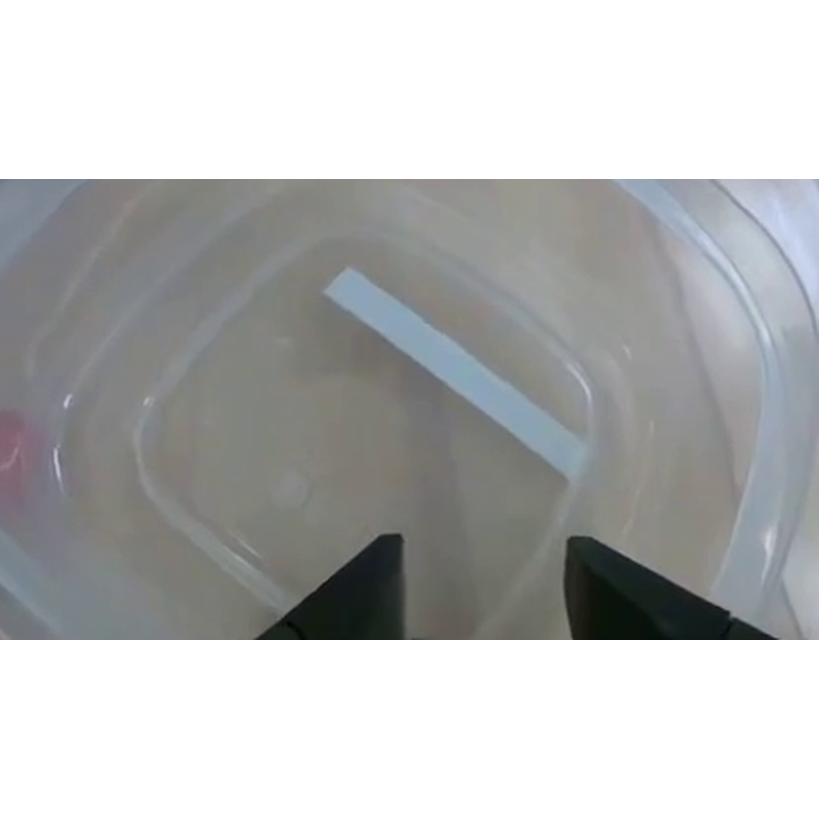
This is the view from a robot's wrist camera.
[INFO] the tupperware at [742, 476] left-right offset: 8.1cm to the right
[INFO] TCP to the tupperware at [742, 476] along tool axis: 8.9cm
